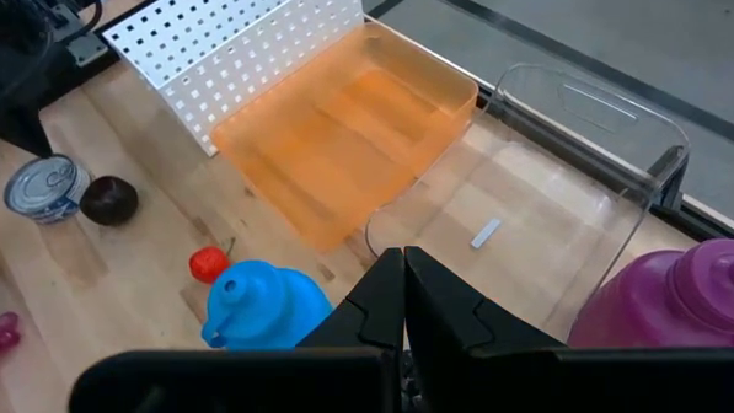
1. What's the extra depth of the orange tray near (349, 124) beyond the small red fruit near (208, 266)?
108 mm
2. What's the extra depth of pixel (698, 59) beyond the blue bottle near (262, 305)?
1386 mm
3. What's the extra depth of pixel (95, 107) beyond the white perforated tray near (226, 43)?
159 mm
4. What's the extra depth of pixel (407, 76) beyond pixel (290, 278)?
271 mm
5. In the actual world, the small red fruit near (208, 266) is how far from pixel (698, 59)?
2056 mm
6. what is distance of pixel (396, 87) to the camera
532 mm
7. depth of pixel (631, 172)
414 mm
